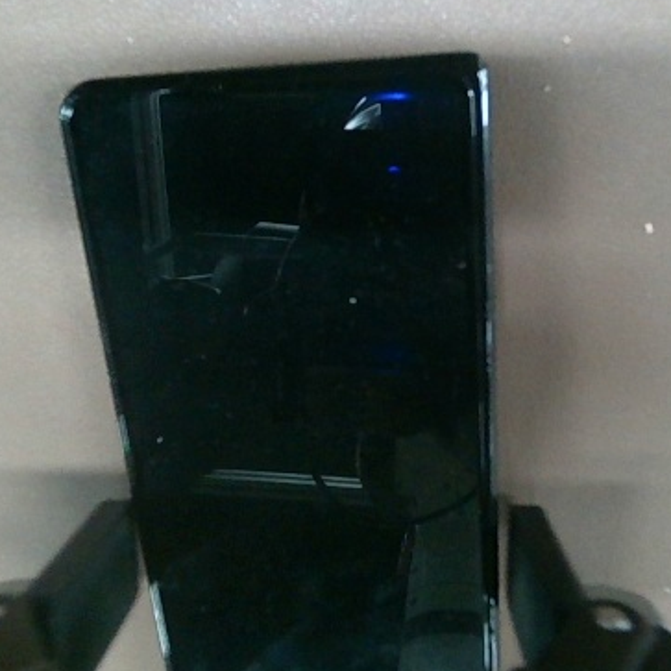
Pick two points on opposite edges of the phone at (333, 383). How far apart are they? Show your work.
Real span ≈ 7.0 cm
Opposite edges: (113, 388), (490, 381)
Apparent span = √((490 − 113)² + (388 − 381)²) = 377 px
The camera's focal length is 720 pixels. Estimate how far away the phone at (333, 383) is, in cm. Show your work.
Depth = focal length × real span ÷ apparent span = 720 × 7.0 ÷ 377 = 13.4 cm
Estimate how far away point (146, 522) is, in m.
0.142
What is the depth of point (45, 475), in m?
0.152
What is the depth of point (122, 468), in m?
0.150
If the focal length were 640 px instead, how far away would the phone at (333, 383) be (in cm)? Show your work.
Depth = focal length × real span ÷ apparent span = 640 × 7.0 ÷ 377 = 11.9 cm
